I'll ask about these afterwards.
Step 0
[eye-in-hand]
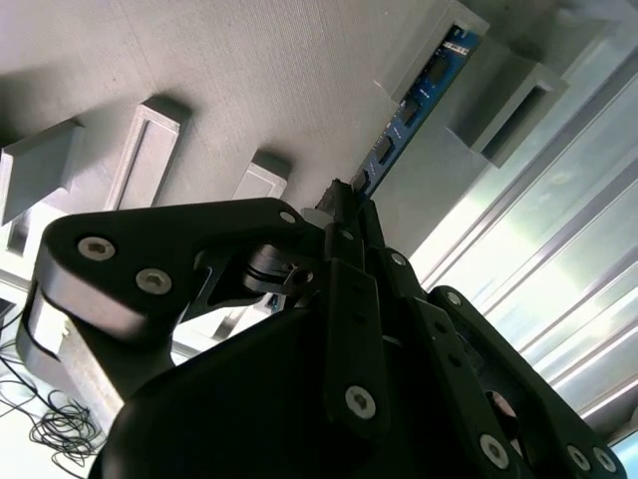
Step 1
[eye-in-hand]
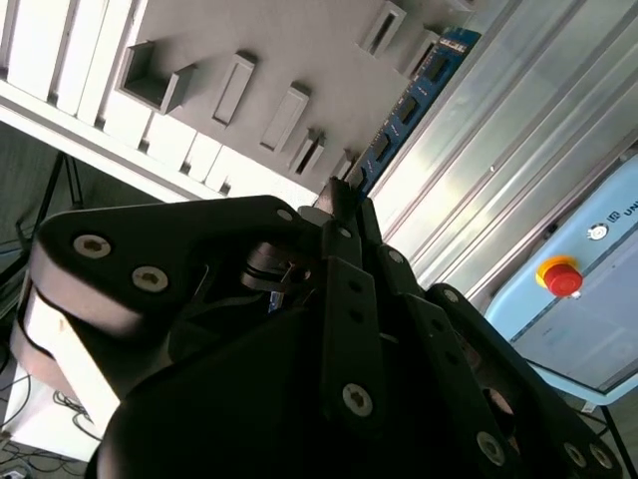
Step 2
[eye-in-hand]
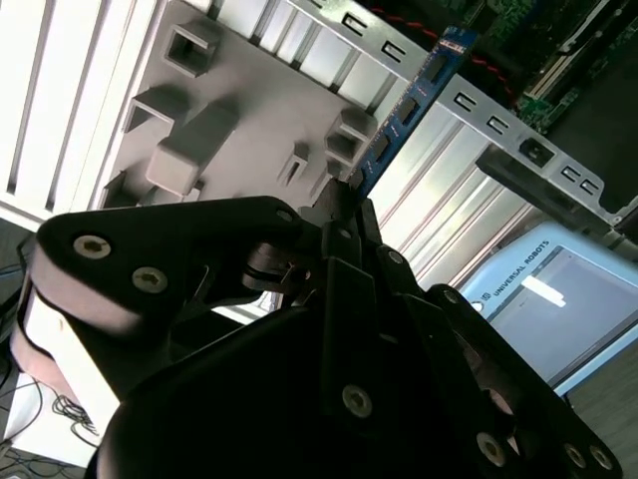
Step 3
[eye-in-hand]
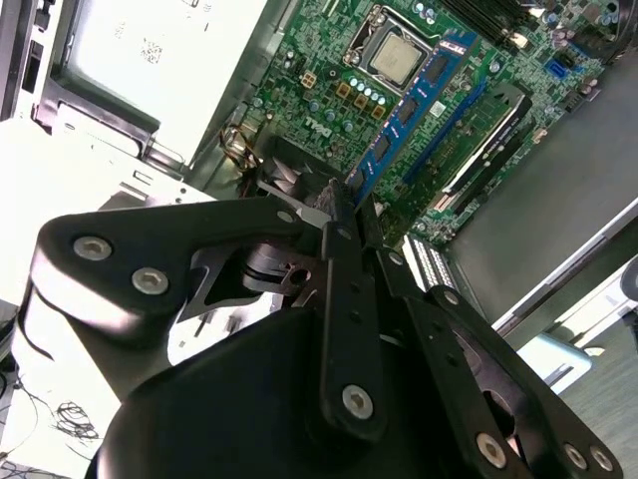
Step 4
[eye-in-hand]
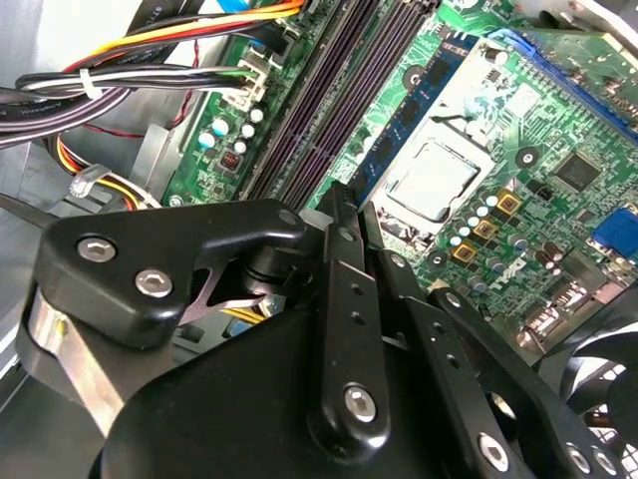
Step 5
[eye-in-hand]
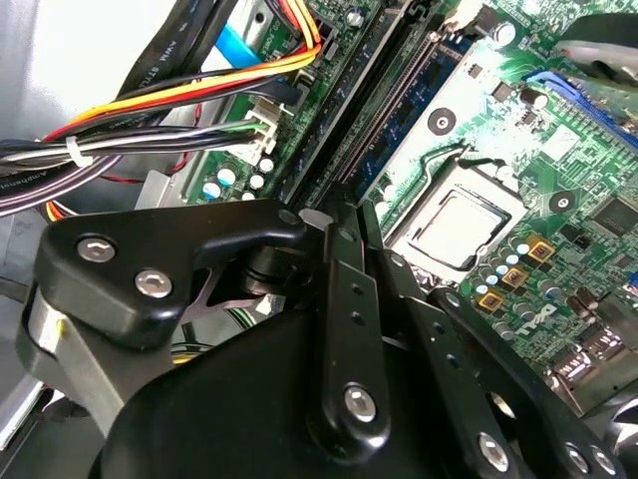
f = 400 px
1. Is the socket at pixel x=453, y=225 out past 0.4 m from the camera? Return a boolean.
false
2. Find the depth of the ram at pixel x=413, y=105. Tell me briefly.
0.156 m.
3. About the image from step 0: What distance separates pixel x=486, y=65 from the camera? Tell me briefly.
0.150 m.
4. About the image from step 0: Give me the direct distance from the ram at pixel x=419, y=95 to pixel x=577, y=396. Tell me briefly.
Best guess: 0.240 m.
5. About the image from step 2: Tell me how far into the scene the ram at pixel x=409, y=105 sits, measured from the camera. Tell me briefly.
Somewhere near 0.148 m.
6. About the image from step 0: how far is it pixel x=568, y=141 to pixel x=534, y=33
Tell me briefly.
Approximately 0.051 m.
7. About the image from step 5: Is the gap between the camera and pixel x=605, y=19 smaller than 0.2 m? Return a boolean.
true
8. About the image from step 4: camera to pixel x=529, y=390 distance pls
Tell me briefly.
About 0.098 m from the camera.
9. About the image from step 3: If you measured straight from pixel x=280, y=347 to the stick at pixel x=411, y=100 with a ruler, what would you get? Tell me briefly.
Somewhere around 0.114 m.
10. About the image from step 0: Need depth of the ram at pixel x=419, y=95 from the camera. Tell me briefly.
Roughly 0.135 m from the viewpoint.
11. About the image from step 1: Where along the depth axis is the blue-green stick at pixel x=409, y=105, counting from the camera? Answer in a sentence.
I'd estimate 0.148 m.
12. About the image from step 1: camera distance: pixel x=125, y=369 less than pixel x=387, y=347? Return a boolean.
true
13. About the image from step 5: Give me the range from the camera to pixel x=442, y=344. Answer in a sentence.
That's 0.090 m.
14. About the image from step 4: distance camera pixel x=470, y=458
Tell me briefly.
0.064 m or so.
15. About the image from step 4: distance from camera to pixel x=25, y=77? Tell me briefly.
Looks like 0.132 m.
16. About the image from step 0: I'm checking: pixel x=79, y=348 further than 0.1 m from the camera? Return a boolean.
false
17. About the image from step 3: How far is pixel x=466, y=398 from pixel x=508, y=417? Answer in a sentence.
They're about 0.030 m apart.
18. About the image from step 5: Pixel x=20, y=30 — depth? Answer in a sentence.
I'd say 0.165 m.
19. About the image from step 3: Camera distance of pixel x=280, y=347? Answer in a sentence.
The camera is 0.079 m from pixel x=280, y=347.
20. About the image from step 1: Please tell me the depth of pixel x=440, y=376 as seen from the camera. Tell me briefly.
0.080 m, roughly.
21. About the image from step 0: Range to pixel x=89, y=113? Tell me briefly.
Approximately 0.162 m.
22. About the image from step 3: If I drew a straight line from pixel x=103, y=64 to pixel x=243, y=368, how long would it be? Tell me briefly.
Roughly 0.200 m in a straight line.
